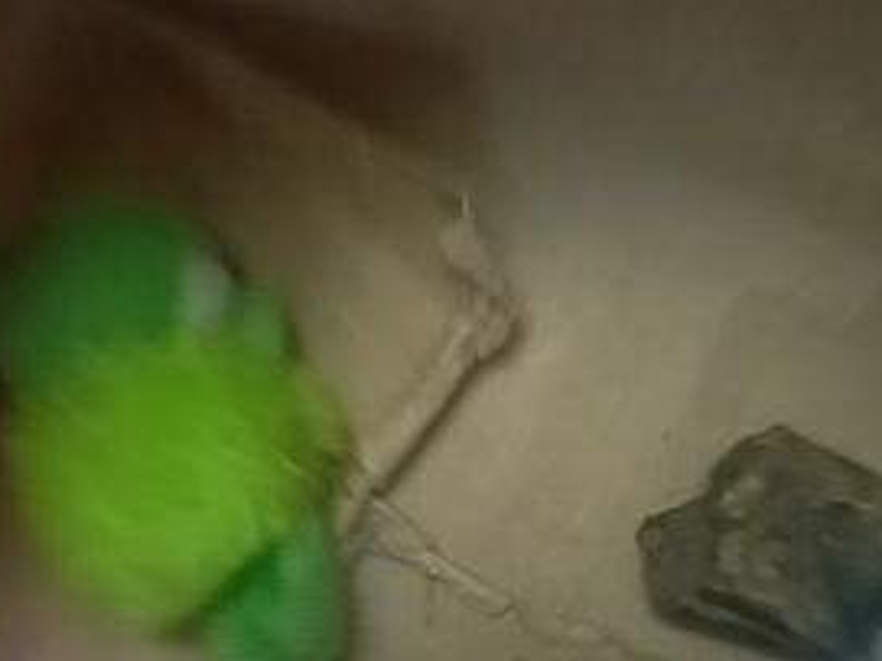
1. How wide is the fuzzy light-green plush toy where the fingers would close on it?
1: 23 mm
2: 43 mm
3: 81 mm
2
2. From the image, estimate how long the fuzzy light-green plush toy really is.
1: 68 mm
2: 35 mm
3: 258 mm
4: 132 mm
1
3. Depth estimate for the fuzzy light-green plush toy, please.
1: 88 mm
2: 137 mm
2
